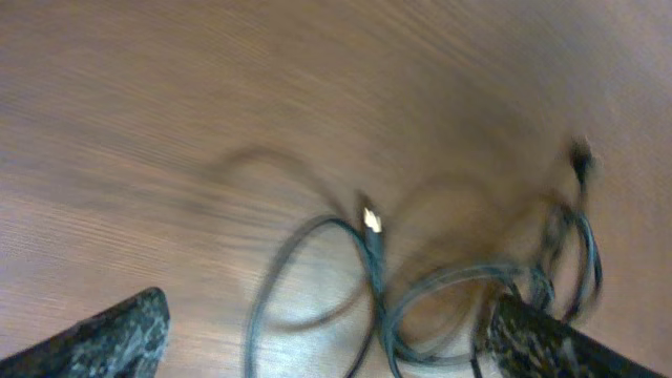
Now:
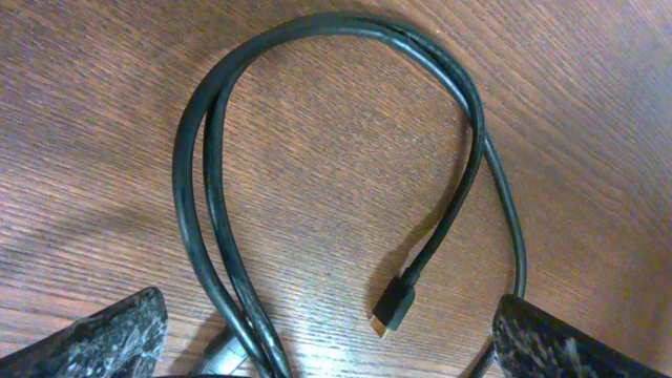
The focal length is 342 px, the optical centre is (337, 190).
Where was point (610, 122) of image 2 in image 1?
[507, 32]
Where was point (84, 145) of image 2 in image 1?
[93, 41]
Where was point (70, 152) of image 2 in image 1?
[84, 46]
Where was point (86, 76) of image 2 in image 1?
out of view
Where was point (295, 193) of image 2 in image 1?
[247, 81]
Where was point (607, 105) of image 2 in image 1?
[502, 18]
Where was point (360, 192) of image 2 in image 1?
[297, 82]
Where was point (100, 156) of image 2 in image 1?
[104, 49]
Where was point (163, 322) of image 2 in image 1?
on the gripper
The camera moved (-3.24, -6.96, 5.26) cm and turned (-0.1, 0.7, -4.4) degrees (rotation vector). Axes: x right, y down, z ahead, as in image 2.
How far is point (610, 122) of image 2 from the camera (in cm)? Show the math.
Match in image 1: (507, 32)
Lens distortion: small
Corrected for the turn = (507, 32) rotated by (0.1, -0.7, 4.4) degrees = (513, 46)
Disparity in x = 513 - 610 = -97 px
Pixels from centre = 513 - 337 = 176 px
Depth = (focal length × move right - pixels from centre × move ahead) / disparity = (342 × (-3.24) - 176 × 5.26) / (-97) = (-1108.08 - 925.76) / (-97) = -2033.84 / (-97) = 21.0 cm
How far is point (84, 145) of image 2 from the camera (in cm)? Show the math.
Match in image 1: (93, 41)
Lens distortion: small
Corrected for the turn = (93, 41) rotated by (0.1, -0.7, 4.4) degrees = (99, 20)
Disparity in y = 20 - 145 = -125 px
Pixels from centre = 20 - 190 = -170 px
Depth = (focal length × move down - pixels from centre × move ahead) / disparity = (342 × (-6.96) - (-170) × 5.26) / (-125) = (-2380.32 - (-894.2)) / (-125) = -1486.12 / (-125) = 11.9 cm
